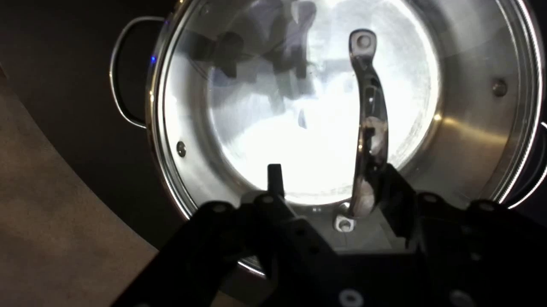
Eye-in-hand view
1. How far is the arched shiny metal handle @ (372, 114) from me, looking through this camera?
about 14.4 centimeters
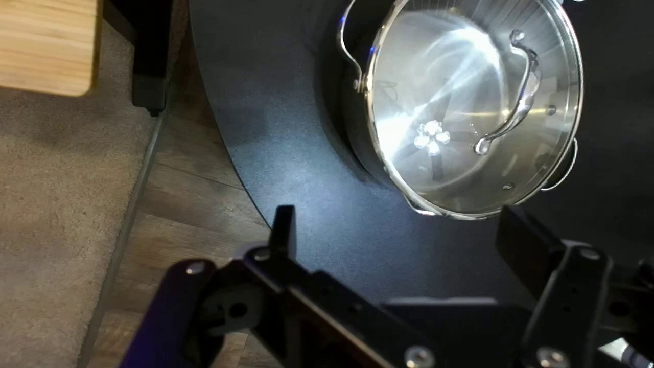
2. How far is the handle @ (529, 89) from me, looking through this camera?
about 31.9 centimeters
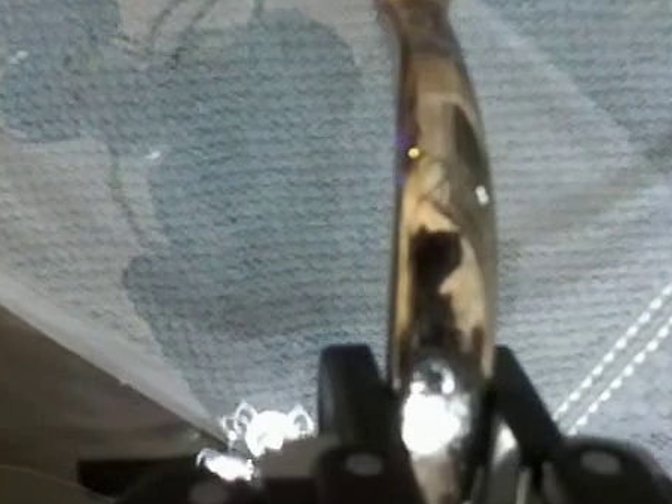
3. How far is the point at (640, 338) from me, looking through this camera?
about 37.3 centimeters
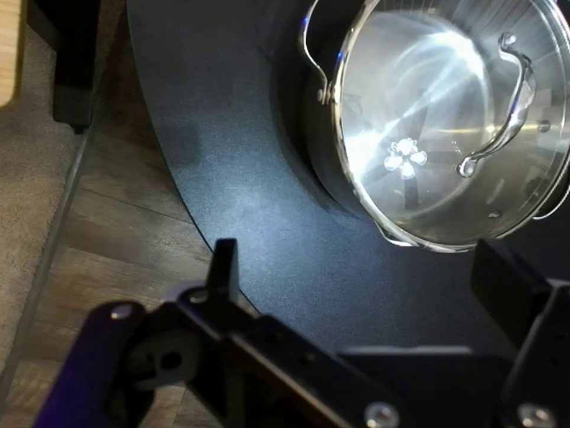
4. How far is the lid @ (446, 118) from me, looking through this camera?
about 49.8 centimeters
